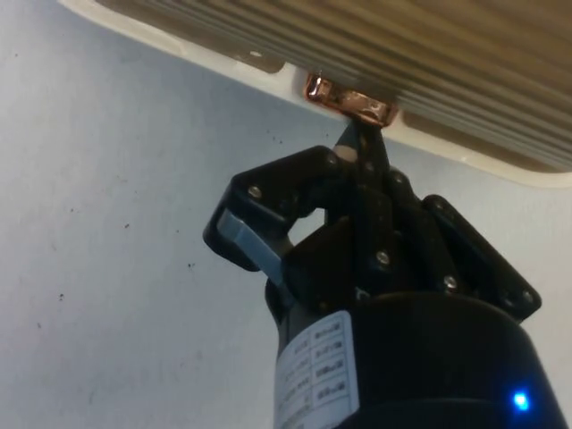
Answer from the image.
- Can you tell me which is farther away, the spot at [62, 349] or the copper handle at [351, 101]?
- I think the spot at [62, 349].
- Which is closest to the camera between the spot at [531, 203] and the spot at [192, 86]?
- Closer: the spot at [192, 86]
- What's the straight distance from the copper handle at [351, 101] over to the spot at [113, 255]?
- approx 25.1 cm
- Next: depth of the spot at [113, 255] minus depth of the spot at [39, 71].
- About 6.1 cm.
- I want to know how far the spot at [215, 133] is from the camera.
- Roughly 39.4 cm from the viewpoint.
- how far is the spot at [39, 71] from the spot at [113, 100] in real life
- That's roughly 4.9 cm.
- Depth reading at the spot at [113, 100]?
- Looks like 37.5 cm.
